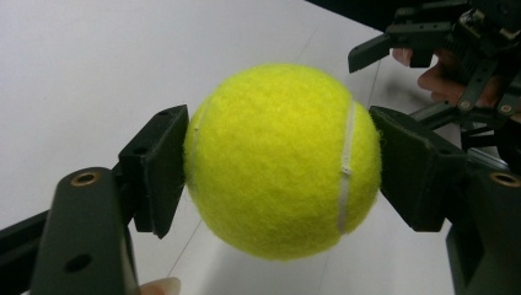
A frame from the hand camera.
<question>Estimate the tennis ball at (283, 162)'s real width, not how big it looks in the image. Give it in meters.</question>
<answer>0.052 meters</answer>
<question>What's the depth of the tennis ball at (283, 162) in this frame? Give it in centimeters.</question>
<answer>6.0 centimeters</answer>
